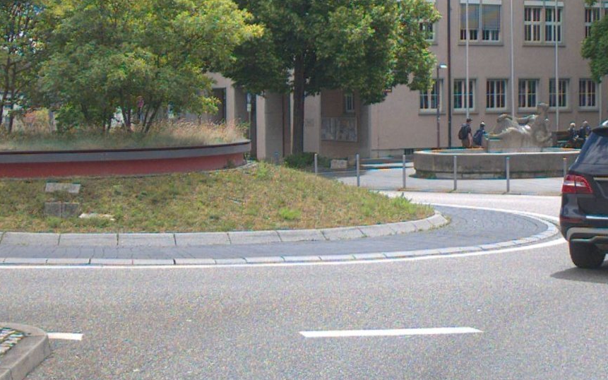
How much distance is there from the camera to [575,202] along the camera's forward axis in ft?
42.7

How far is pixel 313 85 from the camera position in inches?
1868

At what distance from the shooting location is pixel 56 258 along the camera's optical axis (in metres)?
14.2

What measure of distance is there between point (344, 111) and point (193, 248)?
4152 centimetres

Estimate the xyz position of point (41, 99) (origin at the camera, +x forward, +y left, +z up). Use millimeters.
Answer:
(20461, 4702, 1540)

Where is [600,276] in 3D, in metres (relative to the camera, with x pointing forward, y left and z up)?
(12.97, -3.38, -0.93)

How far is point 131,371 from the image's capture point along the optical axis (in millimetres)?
7408

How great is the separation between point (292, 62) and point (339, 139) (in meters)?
14.0

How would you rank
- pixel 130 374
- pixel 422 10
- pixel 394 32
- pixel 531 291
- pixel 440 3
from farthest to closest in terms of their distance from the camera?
pixel 440 3, pixel 422 10, pixel 394 32, pixel 531 291, pixel 130 374

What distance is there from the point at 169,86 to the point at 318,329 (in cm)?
992

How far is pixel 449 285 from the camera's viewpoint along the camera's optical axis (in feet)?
39.3

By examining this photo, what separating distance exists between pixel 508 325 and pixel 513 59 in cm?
4416

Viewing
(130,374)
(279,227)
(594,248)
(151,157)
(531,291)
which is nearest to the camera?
(130,374)

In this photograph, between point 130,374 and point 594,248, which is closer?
point 130,374

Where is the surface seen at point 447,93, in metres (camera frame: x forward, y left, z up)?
(55.47, -7.01, 4.48)

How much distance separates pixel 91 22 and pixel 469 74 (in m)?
34.8

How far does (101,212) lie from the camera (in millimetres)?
16607

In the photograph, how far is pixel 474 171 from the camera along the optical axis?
1419 inches

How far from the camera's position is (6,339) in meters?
7.67

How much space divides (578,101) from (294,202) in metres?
43.1

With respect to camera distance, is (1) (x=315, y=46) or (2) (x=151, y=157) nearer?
(2) (x=151, y=157)

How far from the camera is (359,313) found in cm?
995

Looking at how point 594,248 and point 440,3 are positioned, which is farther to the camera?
point 440,3
